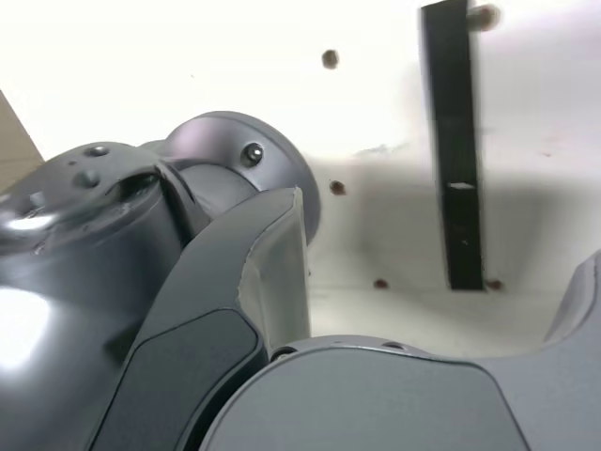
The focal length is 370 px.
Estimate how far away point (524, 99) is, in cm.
15.2
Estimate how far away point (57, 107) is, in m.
0.243
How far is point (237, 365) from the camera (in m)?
0.064
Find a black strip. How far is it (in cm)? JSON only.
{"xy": [445, 18], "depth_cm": 14.6}
